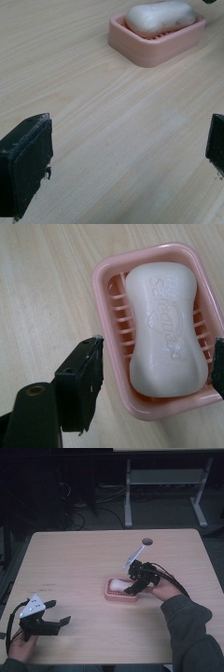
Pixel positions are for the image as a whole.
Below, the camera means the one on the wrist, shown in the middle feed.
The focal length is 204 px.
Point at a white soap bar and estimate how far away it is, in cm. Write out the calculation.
Pixel: (165, 330)
Edges: (163, 263), (170, 397)
Size in the image = √((170 - 163)² + (397 - 263)²) = 134 px
Actual size ≈ 8.8 cm
Distance from the camera = focal length · actual size / size in the image = 204 · 8.8 / 134 = 13.4 cm
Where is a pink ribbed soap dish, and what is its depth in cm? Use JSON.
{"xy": [104, 280], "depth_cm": 15.2}
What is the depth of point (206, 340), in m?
0.156
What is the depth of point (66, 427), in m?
0.072
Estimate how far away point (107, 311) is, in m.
0.145
